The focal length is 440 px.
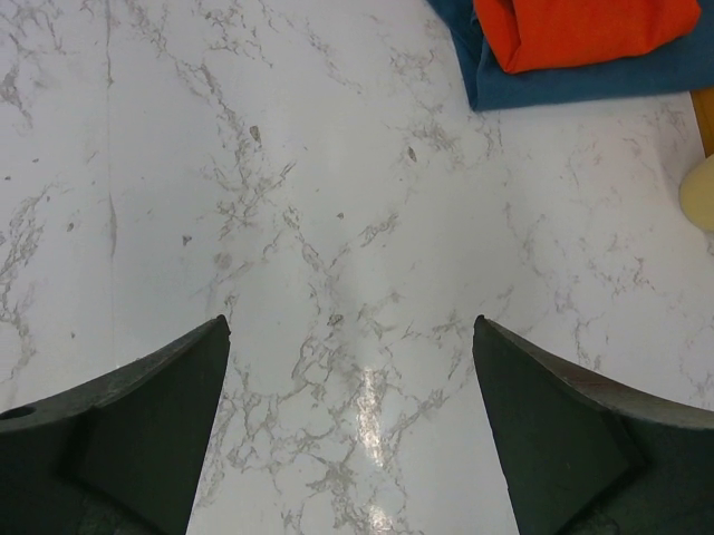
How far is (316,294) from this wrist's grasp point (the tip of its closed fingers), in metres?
0.186

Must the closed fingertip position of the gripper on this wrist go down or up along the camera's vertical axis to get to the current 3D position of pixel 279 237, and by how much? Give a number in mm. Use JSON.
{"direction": "up", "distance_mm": 44}

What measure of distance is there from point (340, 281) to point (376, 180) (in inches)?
3.47

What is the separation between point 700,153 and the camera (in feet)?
1.297

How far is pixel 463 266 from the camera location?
350 mm

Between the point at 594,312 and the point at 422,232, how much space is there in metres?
0.158

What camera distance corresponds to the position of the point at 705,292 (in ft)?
1.222

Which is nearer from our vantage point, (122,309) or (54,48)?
(122,309)

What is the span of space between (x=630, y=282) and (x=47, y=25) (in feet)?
1.710

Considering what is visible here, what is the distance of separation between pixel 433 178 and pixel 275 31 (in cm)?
18.3

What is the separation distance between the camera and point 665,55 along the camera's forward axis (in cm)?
37.1

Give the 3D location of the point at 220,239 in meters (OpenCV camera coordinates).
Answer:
(-0.102, -0.022, 0.331)

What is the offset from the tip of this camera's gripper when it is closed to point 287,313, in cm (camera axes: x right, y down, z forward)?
(-4.9, 1.3, 17.9)

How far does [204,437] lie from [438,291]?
247 mm

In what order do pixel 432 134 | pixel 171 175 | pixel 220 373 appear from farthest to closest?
pixel 432 134
pixel 171 175
pixel 220 373

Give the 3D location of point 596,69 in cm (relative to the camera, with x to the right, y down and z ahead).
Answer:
(20.4, -16.8, 36.4)

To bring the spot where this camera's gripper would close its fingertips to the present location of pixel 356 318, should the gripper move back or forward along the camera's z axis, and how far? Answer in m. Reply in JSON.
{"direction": "forward", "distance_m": 0.185}

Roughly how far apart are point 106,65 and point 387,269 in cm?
27.7

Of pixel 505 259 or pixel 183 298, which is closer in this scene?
pixel 183 298

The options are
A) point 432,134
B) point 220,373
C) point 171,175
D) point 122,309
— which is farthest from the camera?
point 432,134

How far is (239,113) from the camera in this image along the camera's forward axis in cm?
35.0

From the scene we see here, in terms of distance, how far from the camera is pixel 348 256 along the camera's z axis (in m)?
0.341

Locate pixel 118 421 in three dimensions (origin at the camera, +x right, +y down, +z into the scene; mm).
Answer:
(-44, 29, 81)

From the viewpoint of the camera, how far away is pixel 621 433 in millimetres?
67

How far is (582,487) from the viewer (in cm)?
7.9

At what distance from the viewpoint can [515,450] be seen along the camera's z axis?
11.1 centimetres

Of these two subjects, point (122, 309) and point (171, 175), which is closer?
point (122, 309)
